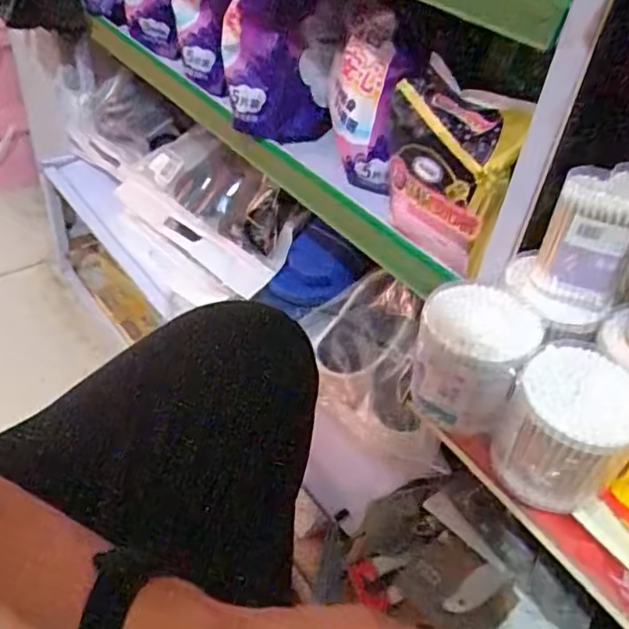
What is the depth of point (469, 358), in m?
0.368
